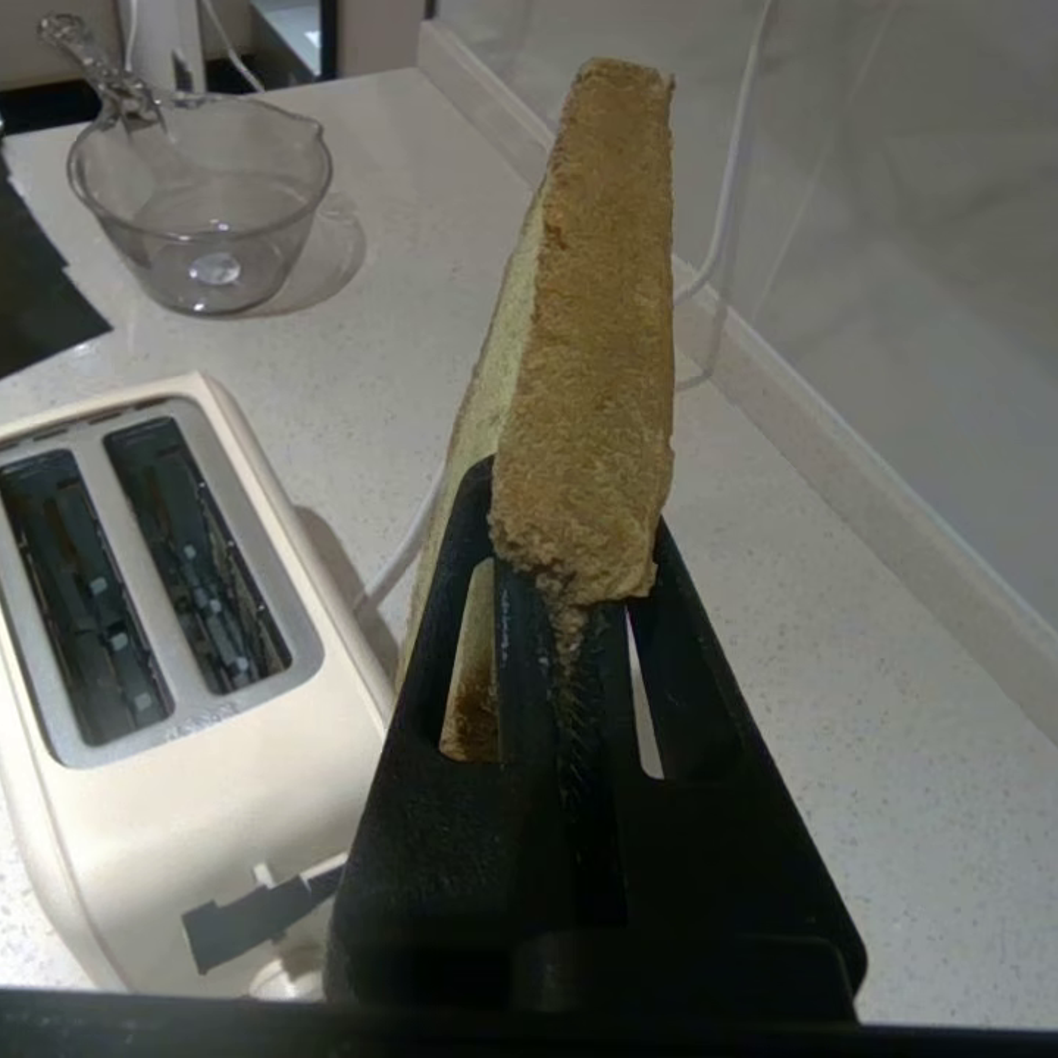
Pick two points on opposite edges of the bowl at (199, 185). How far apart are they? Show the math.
Real size ≈ 16.0 cm
Edges: (199, 96), (199, 315)
Size in pixels = 315 − 96 = 219 px
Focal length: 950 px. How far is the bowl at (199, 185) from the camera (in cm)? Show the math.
Depth = focal length × real size ÷ size in pixels = 950 × 16.0 ÷ 219 = 69.4 cm
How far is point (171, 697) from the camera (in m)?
0.314
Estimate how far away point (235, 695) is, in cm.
31.6
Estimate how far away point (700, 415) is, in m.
0.664
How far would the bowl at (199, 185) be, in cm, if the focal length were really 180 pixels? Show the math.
Depth = focal length × real size ÷ size in pixels = 180 × 16.0 ÷ 219 = 13.2 cm
